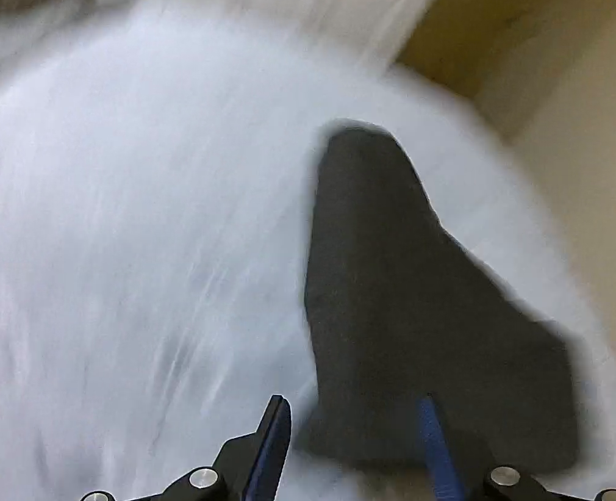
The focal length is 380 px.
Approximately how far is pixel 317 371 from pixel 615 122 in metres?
2.411

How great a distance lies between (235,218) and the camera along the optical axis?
0.461 m

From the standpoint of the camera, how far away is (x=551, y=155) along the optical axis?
2.090 metres

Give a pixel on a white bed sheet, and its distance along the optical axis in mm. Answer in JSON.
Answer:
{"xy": [83, 268], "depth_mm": 321}

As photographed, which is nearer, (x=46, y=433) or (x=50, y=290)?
(x=46, y=433)

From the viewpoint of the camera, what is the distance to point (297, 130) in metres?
0.763

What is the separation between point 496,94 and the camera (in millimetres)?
2788

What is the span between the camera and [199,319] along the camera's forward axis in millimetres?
331

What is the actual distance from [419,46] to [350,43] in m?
2.174

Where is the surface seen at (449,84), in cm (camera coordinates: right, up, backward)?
(140.5, 181.1, -354.0)

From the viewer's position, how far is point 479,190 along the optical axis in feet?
3.229

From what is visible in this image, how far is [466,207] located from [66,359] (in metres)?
0.820

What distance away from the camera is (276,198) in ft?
1.735

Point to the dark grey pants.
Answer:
[418, 317]

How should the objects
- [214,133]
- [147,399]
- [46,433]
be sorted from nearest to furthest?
[46,433] → [147,399] → [214,133]

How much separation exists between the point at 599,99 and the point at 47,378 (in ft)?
9.153

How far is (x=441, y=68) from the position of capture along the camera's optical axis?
12.044ft

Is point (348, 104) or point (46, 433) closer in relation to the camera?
point (46, 433)

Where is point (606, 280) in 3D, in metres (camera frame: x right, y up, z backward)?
(1.519, -0.092, -1.501)
